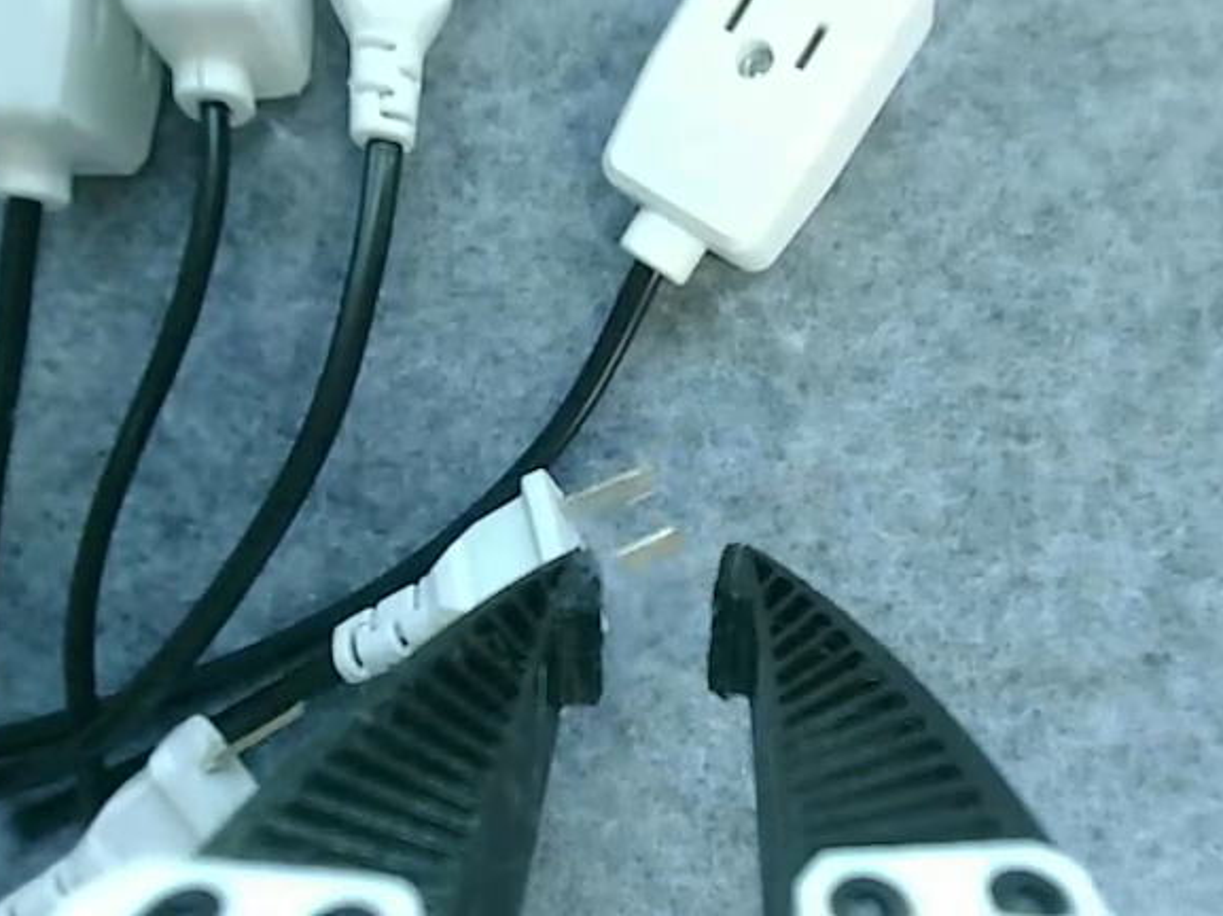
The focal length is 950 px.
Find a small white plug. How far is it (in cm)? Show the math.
Location: (774, 66)
Opposite edges: (669, 31), (854, 146)
Span in pixels = sqrt((854 - 669)^2 + (146 - 31)^2) = 218 px
True span ≈ 3.1 cm
Distance = focal length * true span / span in pixels = 950 * 3.1 / 218 = 13.5 cm
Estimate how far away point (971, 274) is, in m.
0.148
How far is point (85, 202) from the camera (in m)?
0.151
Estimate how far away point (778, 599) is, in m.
0.113
